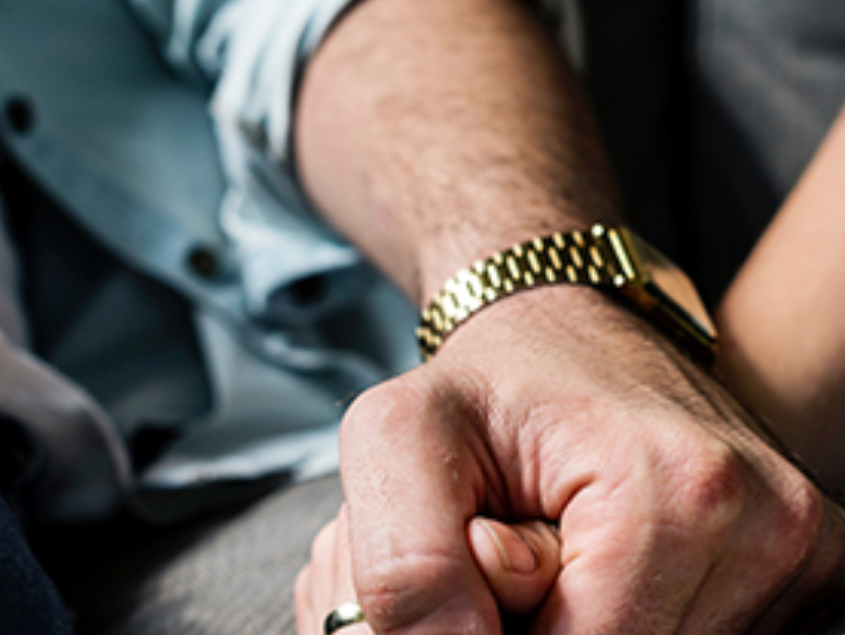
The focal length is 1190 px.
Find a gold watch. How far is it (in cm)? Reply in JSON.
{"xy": [578, 267], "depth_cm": 27.3}
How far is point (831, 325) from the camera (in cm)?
30.0
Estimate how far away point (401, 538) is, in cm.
20.8
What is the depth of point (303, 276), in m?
0.40
